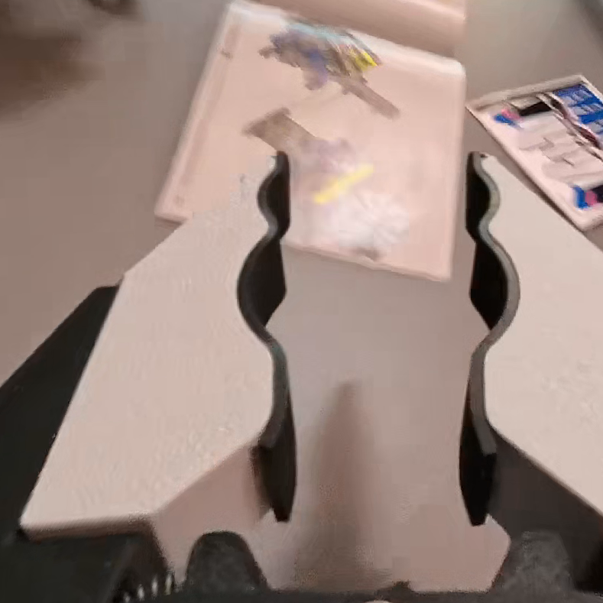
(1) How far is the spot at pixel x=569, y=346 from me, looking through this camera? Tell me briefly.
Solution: Its depth is about 8.0 cm.
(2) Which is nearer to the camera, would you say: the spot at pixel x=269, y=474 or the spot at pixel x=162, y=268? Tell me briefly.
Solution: The spot at pixel x=269, y=474 is closer.
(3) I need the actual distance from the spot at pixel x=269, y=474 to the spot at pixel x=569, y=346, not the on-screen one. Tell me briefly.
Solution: My estimate is 4.2 cm.
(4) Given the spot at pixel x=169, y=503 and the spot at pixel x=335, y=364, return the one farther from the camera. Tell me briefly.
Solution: The more distant is the spot at pixel x=335, y=364.
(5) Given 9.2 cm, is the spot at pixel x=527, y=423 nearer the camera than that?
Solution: yes
